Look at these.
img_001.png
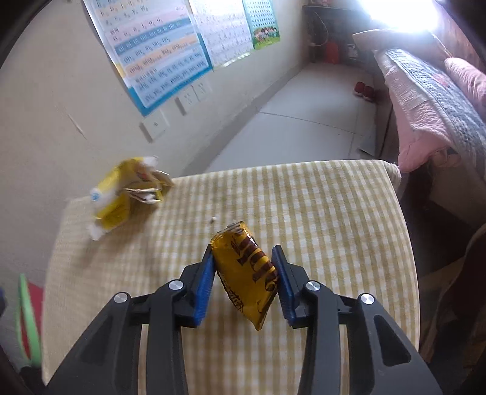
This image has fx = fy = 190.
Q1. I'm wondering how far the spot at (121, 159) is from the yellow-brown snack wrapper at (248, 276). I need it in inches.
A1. 24.0 inches

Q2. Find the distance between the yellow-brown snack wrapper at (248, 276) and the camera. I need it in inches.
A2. 3.8 inches

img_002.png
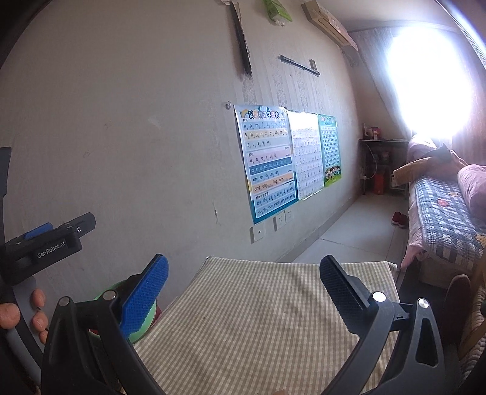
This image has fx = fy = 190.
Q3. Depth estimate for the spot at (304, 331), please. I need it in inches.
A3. 11.3 inches

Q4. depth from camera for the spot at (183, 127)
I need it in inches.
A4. 25.2 inches

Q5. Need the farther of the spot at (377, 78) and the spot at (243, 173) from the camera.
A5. the spot at (377, 78)

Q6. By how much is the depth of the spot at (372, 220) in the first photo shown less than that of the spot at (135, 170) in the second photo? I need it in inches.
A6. 17.0 inches

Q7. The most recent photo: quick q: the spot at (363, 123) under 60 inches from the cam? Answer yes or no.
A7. no

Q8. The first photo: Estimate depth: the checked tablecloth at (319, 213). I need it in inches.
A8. 5.5 inches

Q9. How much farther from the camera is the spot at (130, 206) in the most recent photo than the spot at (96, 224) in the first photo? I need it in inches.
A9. 15.2 inches

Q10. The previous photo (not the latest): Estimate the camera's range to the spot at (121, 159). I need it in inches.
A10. 20.1 inches

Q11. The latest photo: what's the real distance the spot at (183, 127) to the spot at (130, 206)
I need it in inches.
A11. 13.7 inches

